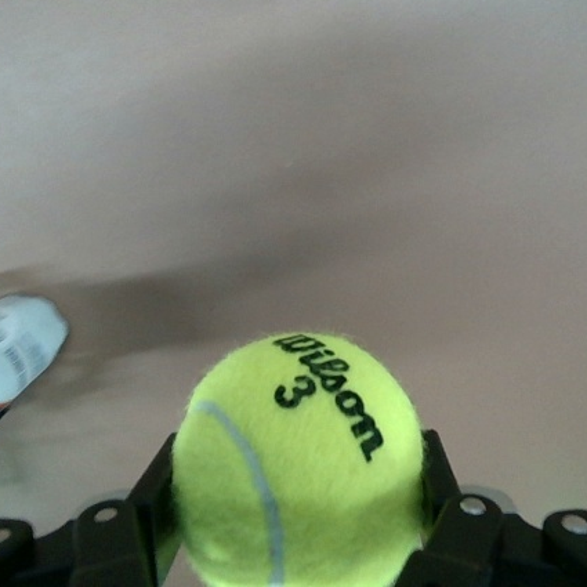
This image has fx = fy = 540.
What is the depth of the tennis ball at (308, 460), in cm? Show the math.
Physical size: about 5.9 cm
Opposite edges: (173, 460), (421, 460)
Size in pixels = 421 - 173 = 248 px
Distance = focal length * physical size / size in pixels = 540 * 5.9 / 248 = 12.8 cm
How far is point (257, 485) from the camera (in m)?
0.114
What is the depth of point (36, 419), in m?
0.560
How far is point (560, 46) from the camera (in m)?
0.334
